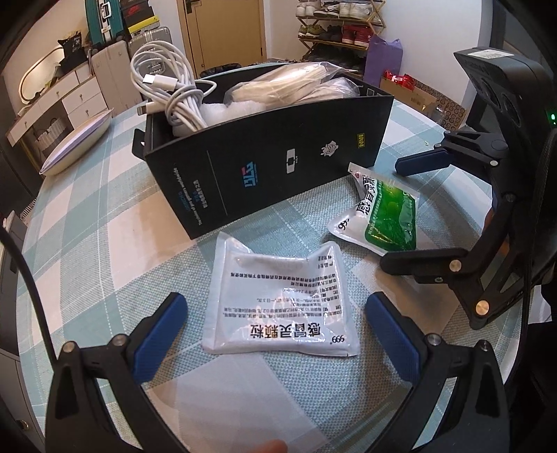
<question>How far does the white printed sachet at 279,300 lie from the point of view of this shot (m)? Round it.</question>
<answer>0.11 meters</answer>
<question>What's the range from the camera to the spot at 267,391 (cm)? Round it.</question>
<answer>9 centimeters</answer>
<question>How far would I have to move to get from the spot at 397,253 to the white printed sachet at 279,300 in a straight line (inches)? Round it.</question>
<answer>3 inches</answer>
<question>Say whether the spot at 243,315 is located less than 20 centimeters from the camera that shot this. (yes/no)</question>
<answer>yes</answer>
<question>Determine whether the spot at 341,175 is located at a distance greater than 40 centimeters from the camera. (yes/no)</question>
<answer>no</answer>
